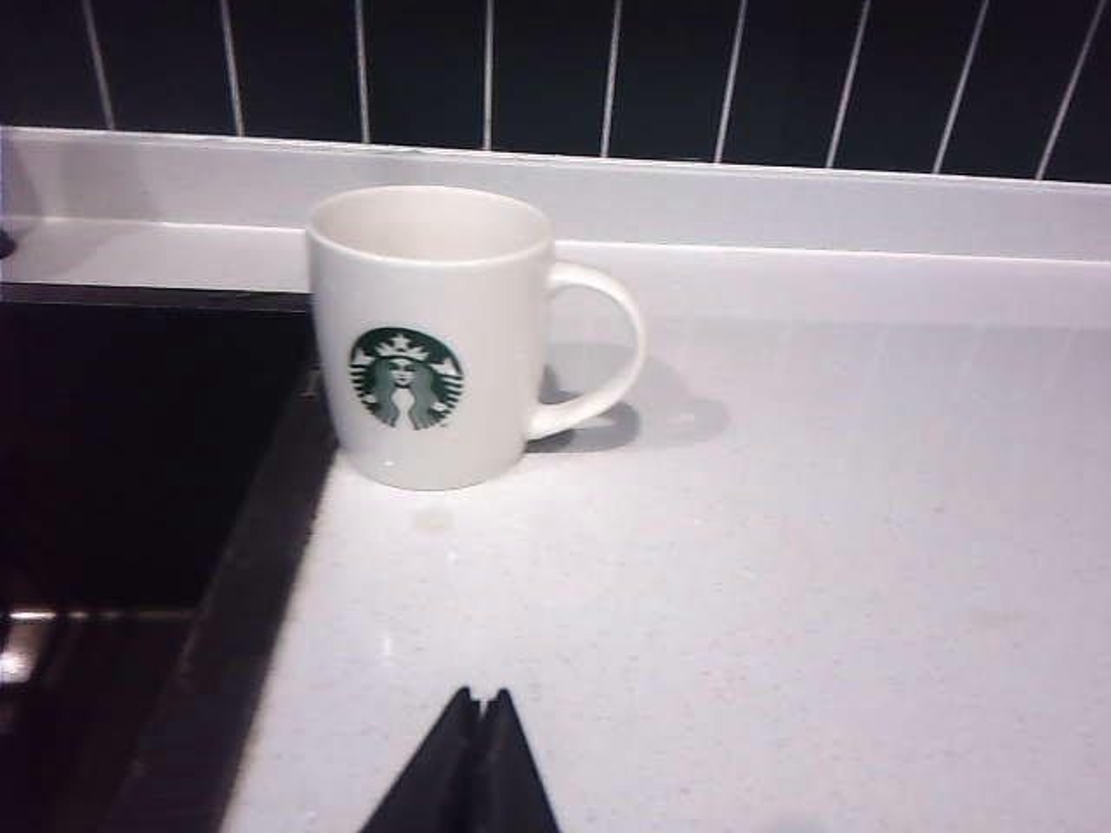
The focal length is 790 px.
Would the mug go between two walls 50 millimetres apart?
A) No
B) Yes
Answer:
A
